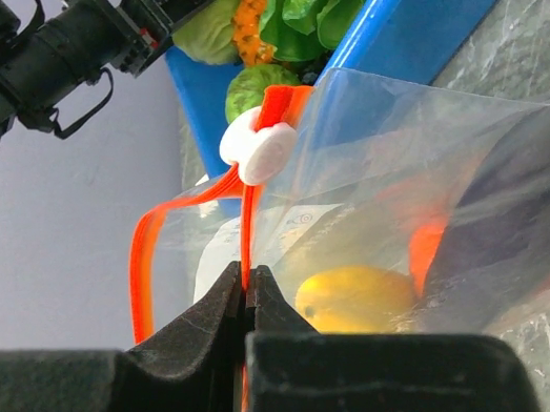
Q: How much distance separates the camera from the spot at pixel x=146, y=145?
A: 80.3 cm
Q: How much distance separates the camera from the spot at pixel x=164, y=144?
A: 82.1 cm
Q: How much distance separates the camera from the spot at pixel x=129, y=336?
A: 72.9 cm
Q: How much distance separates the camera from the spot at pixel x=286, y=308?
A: 10.4 cm
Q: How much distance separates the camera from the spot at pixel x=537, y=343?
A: 30.4 cm
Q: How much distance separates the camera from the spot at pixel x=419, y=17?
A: 29.7 cm
